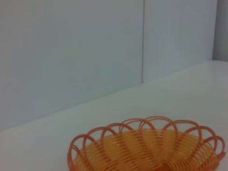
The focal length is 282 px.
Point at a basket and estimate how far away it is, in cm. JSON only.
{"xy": [145, 166], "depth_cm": 32.8}
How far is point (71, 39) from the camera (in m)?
0.52
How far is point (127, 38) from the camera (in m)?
0.62
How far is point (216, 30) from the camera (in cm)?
90.1
